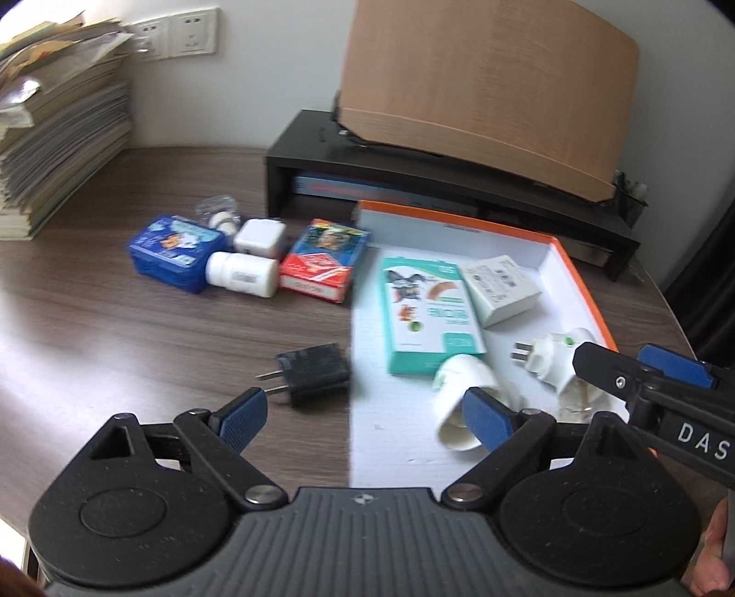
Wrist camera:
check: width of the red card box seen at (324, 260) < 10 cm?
Yes.

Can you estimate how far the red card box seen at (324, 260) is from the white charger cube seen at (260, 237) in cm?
6.4 cm.

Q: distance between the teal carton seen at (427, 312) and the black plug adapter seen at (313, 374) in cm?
9.8 cm.

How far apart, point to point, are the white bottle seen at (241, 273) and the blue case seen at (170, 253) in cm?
7.2 cm.

